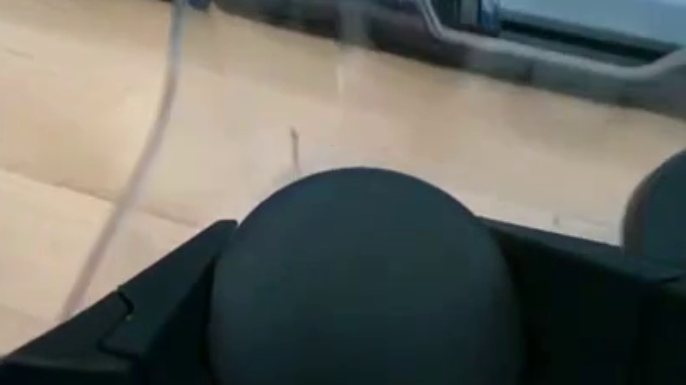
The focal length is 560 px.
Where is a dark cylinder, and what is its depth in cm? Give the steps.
Position in the image: (361, 307)
Opposite edges: (210, 314), (520, 314)
Size in pixels = 520 − 210 = 310 px
Real size ≈ 4.5 cm
Depth = focal length × real size / size in pixels = 560 × 4.5 / 310 = 8.1 cm
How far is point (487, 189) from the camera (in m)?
0.208
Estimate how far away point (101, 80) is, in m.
0.237
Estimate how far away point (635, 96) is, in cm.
22.1
